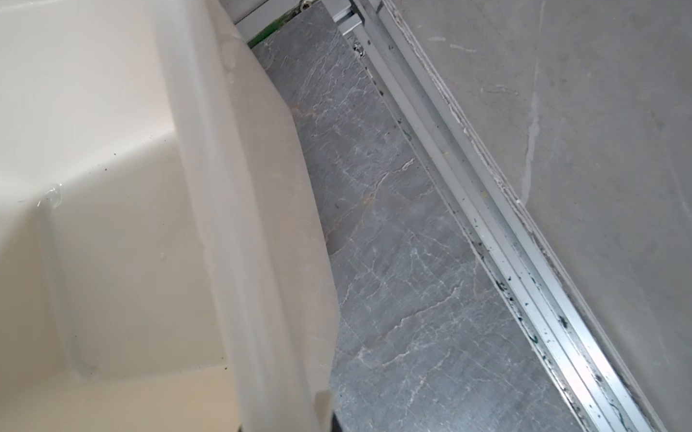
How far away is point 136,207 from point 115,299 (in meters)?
0.082

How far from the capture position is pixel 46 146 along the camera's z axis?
0.229 metres

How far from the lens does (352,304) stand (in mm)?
277

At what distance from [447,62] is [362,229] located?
0.158 meters

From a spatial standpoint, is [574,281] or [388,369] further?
[574,281]

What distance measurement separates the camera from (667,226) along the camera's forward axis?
0.730ft

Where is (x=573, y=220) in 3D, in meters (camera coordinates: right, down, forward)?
(0.173, 0.004, 0.287)

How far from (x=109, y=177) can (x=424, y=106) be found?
0.967 feet

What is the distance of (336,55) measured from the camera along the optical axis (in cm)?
28.8

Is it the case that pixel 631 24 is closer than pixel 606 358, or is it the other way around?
pixel 631 24

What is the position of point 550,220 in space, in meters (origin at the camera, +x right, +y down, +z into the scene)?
(0.171, 0.004, 0.310)

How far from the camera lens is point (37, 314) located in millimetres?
242

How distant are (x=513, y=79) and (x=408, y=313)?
0.593 ft

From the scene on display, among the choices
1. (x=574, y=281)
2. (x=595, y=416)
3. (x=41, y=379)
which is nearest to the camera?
(x=41, y=379)

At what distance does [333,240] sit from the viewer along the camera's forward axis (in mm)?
280

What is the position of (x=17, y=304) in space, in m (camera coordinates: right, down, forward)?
(-0.277, 0.070, 0.229)

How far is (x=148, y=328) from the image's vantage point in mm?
263

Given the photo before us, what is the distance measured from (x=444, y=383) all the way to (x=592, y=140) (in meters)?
0.192

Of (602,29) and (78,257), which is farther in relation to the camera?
(78,257)

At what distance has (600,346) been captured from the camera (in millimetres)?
332

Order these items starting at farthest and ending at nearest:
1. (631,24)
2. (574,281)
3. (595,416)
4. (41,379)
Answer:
1. (574,281)
2. (595,416)
3. (41,379)
4. (631,24)

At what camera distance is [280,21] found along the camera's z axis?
0.288 meters

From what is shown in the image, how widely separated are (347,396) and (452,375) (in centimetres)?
8.7
